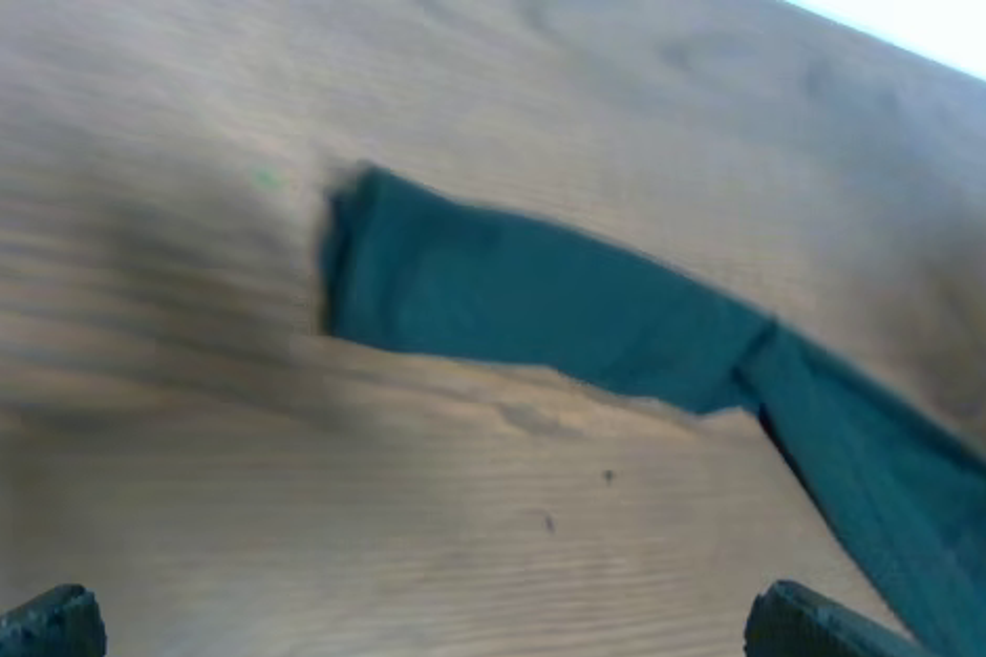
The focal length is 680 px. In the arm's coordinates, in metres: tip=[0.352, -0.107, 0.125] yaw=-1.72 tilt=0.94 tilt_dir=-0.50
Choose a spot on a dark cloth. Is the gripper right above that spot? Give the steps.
Dark cloth: at (468, 282)
Where the gripper would land: (238, 643)
Gap right in the picture: about 0.076 m
Gap up in the picture: about 0.142 m
Picture right, in the arm's axes = (cos(yaw), sin(yaw)) = (cos(-1.72), sin(-1.72)) = (-0.149, -0.989)
Picture up, in the arm's axes = (-sin(yaw), cos(yaw)) = (0.989, -0.149)
Move = gap right * picture right + gap up * picture up = 0.076 * (-0.149, -0.989) + 0.142 * (0.989, -0.149) = (0.129, -0.096) m
Goal = tip + move = (0.352, -0.107) + (0.129, -0.096) = (0.481, -0.203) m
Distance to move = sqrt(0.129^2 + (-0.096)^2) = 0.161 m
Lined up (within 0.02 m)? 0.161 >= 0.02, so no
